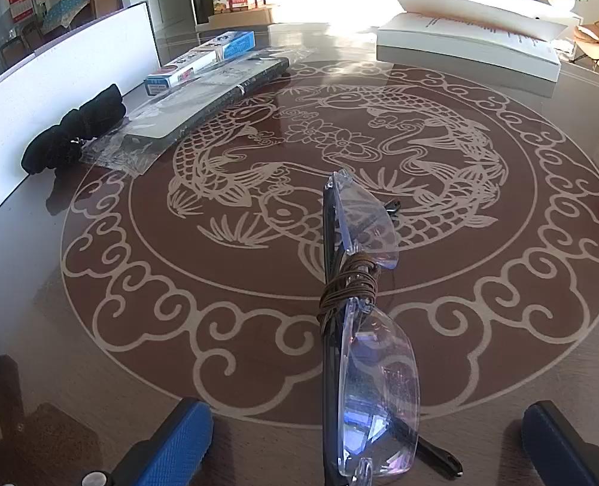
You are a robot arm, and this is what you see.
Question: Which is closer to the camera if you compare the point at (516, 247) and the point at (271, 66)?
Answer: the point at (516, 247)

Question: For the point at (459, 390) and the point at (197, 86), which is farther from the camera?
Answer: the point at (197, 86)

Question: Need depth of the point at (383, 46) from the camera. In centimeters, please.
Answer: 36.3 cm

